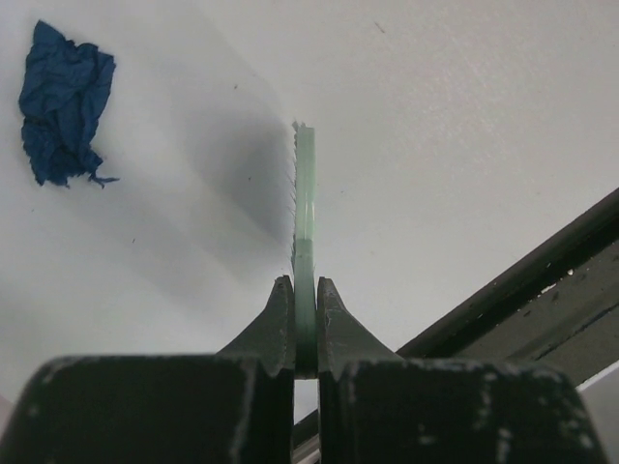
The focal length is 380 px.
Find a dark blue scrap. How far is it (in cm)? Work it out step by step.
Location: (68, 81)
Edges: (66, 39), (68, 176)
Size in pixels = sqrt((68 - 66)**2 + (176 - 39)**2) = 137 px
True size ~ 9.9 cm
Depth = focal length * true size / size in pixels = 380 * 9.9 / 137 = 27.5 cm
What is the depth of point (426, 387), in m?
0.041
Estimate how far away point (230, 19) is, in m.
0.276
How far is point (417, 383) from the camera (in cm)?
4.1
